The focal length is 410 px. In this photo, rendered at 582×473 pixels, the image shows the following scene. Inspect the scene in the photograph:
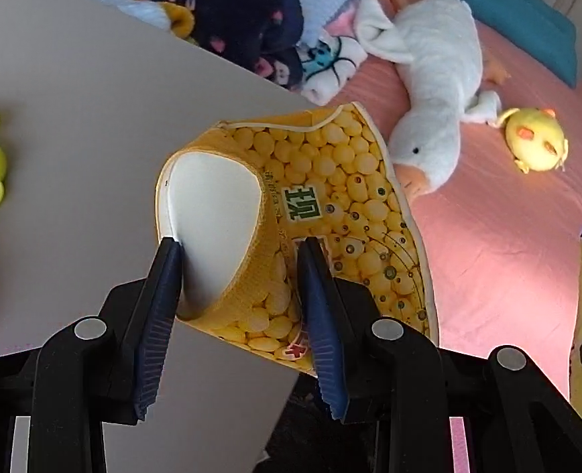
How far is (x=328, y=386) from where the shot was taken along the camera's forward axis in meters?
0.082

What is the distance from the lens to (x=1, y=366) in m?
0.068

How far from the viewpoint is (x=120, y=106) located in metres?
0.268

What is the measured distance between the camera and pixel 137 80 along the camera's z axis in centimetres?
28.6

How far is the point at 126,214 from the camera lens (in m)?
0.229

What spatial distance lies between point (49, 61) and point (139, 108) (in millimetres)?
93

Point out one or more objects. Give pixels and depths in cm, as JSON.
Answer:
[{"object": "corn snack bag", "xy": [308, 215], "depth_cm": 13.6}, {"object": "bed", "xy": [542, 242], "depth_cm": 82.6}, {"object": "worktop", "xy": [25, 81], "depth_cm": 24.7}, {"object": "white goose", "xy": [435, 108], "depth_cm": 76.0}]

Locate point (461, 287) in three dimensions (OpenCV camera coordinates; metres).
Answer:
(0.368, 0.121, 0.841)

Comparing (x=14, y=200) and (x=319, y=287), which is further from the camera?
(x=14, y=200)

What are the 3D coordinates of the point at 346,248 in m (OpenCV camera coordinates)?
(0.018, 0.004, 0.134)

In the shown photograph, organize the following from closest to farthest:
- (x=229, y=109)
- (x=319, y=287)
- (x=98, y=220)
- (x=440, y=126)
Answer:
(x=319, y=287) → (x=98, y=220) → (x=229, y=109) → (x=440, y=126)

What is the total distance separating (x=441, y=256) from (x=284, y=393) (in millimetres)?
669

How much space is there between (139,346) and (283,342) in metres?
0.052

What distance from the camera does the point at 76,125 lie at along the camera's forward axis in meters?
0.246

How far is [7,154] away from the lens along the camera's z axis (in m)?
0.216

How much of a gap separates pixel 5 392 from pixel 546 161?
113.7 cm

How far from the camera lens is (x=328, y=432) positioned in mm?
887

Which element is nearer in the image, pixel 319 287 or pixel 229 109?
pixel 319 287
